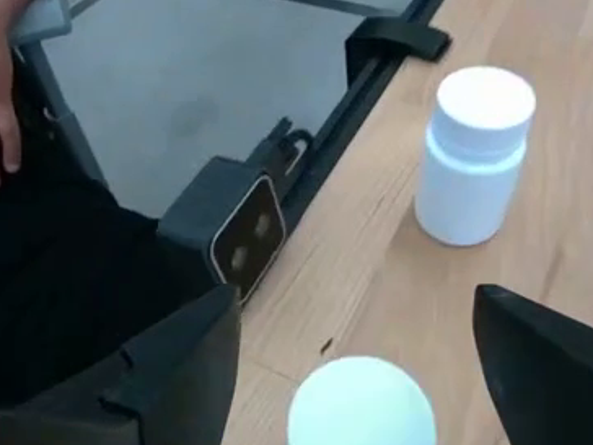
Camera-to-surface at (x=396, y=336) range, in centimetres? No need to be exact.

21

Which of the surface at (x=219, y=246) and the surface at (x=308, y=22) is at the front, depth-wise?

surface at (x=219, y=246)

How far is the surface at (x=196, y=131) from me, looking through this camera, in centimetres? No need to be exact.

154

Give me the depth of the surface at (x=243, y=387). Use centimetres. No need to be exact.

20

